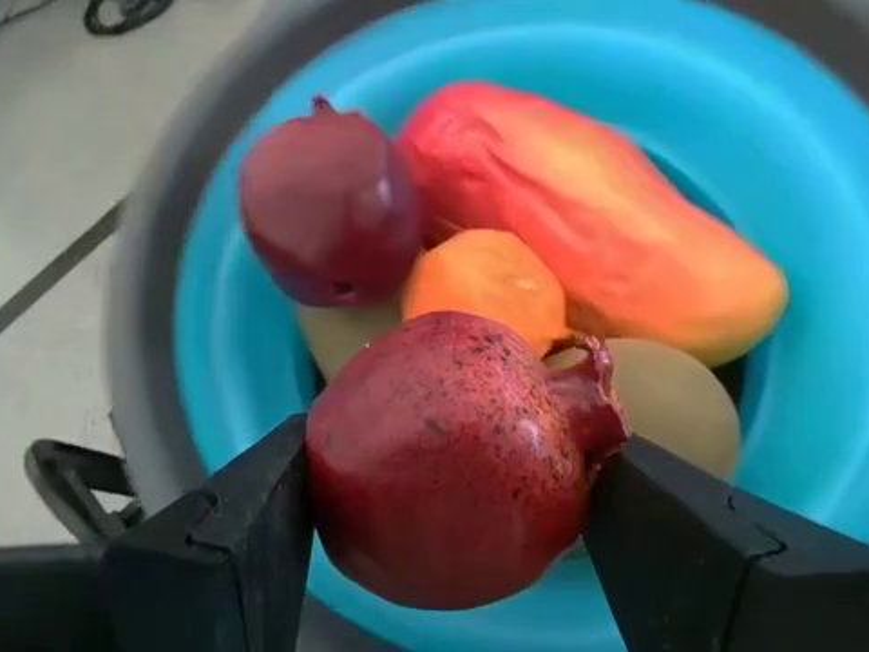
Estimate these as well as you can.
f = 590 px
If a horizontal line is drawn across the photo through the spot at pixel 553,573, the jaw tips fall above it.
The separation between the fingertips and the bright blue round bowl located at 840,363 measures 10 cm.
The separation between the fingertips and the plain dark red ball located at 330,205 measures 6 cm.
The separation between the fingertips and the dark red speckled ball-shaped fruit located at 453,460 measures 3 cm.
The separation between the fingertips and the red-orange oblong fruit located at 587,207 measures 8 cm.
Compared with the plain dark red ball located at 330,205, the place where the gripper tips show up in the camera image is lower.
